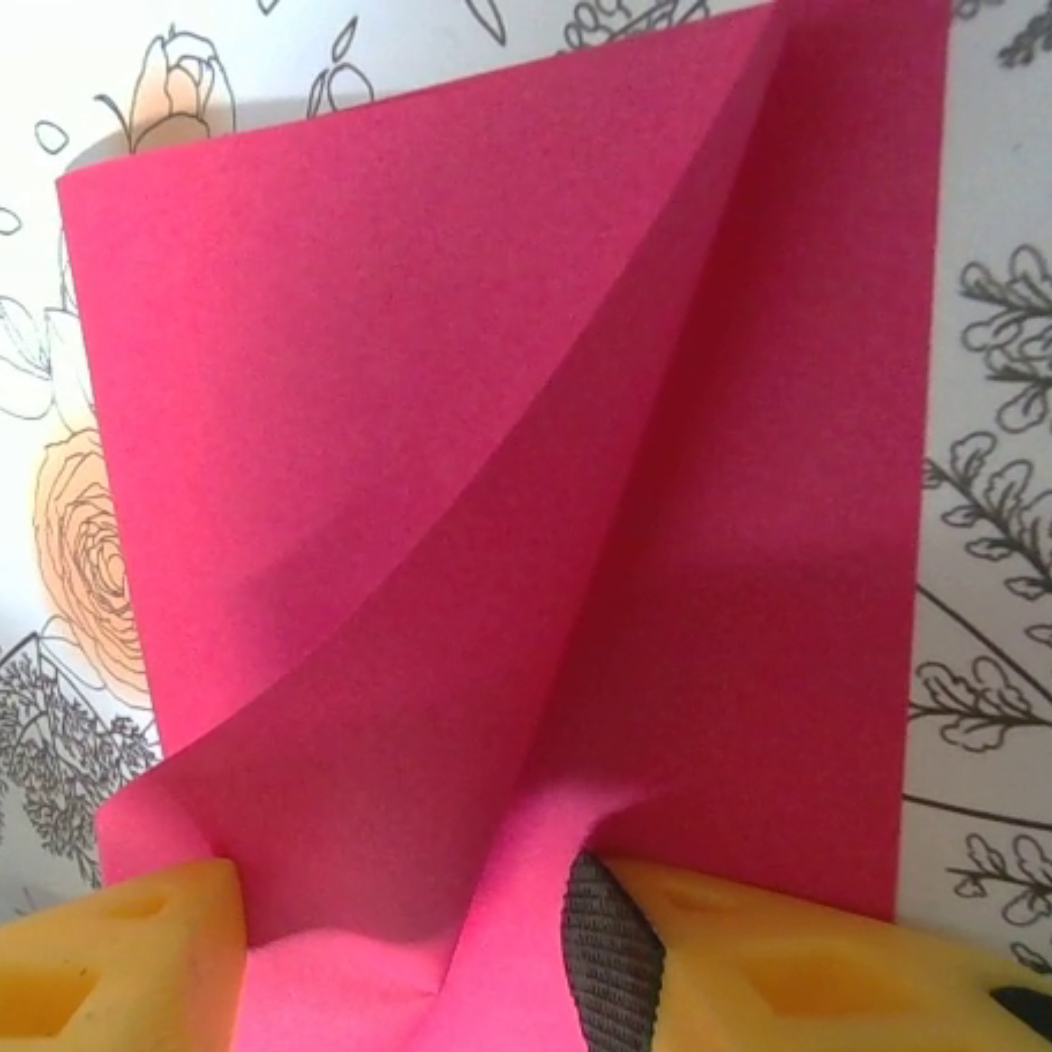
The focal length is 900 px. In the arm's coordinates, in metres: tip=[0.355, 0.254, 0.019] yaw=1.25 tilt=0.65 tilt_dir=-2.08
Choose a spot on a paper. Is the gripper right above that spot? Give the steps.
Paper: at (437, 651)
Where the gripper would land: (441, 877)
Gap right in the image ≈ 0.000 m
Gap up in the image ≈ 0.026 m
Image right, in the arm's axes = (cos(yaw), sin(yaw)) = (cos(1.25), sin(1.25)) = (0.315, 0.949)
Image up, in the arm's axes = (-sin(yaw), cos(yaw)) = (-0.949, 0.315)
Move = gap right × image right + gap up × image up = 0.000 × (0.315, 0.949) + 0.026 × (-0.949, 0.315) = (-0.025, 0.008) m
Goal = tip + move = (0.355, 0.254) + (-0.025, 0.008) = (0.330, 0.262) m
Length of the move = √((-0.025)² + 0.008²) = 0.026 m
Lined up (within 0.02 m)? 0.026 ≥ 0.02, so no
